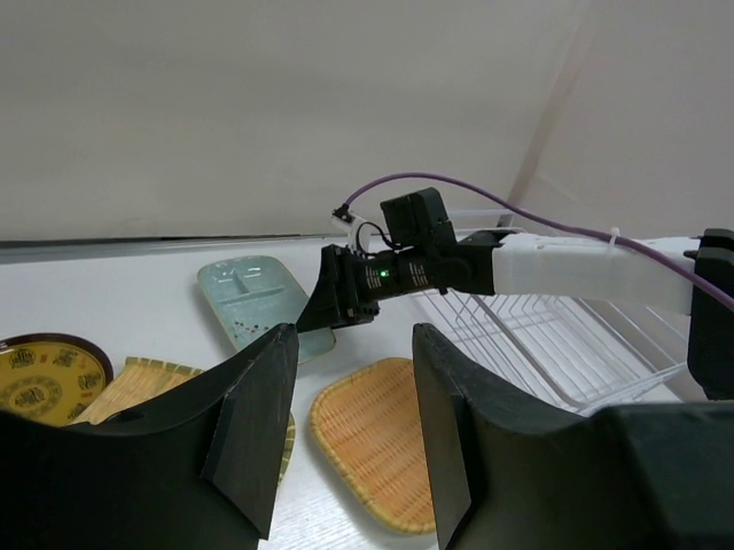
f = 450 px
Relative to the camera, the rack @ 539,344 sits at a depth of 75.8 cm.
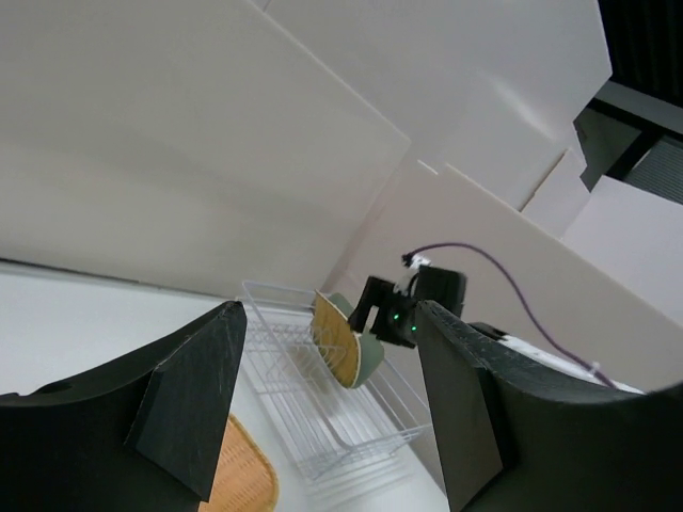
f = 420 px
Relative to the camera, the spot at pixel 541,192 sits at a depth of 179.5 cm.
